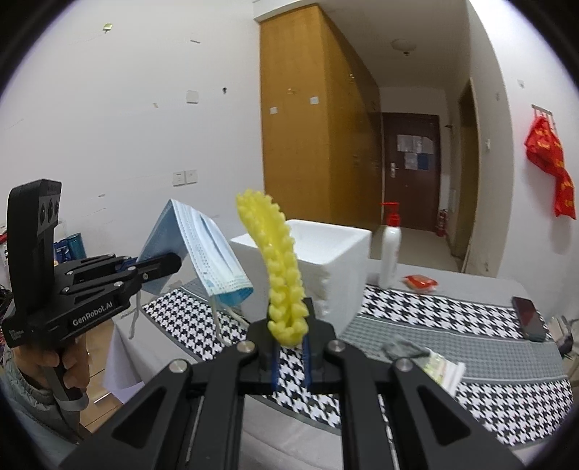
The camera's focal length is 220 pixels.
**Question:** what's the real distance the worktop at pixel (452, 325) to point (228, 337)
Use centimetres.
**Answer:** 42.3 centimetres

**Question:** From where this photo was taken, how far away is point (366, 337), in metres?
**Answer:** 0.341 metres

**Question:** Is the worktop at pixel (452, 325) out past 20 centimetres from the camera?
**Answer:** yes

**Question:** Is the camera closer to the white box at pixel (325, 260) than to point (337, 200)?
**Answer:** yes

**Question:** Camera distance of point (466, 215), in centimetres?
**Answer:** 206.6 centimetres

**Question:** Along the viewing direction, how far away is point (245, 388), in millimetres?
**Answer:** 62 millimetres

